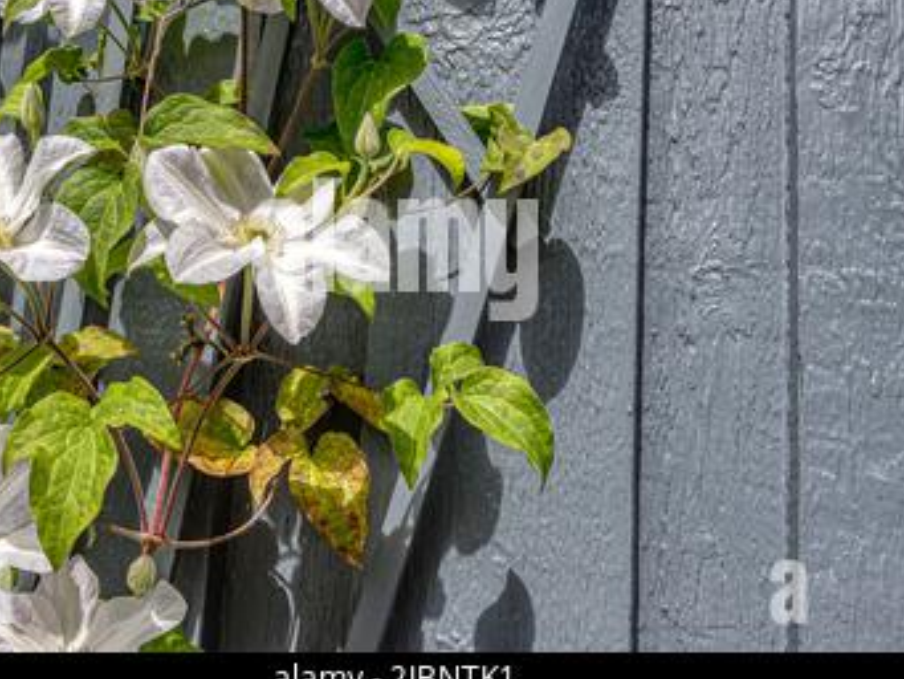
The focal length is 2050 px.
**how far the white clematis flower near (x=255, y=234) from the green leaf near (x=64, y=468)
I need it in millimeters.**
around 152 millimetres

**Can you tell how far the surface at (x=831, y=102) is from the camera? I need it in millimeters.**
around 1078 millimetres

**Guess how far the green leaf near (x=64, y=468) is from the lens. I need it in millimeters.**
around 1018 millimetres

